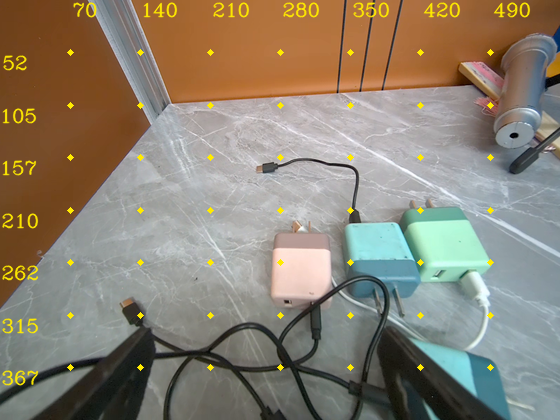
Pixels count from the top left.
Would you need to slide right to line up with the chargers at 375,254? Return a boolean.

true

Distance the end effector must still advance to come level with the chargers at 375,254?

66 millimeters

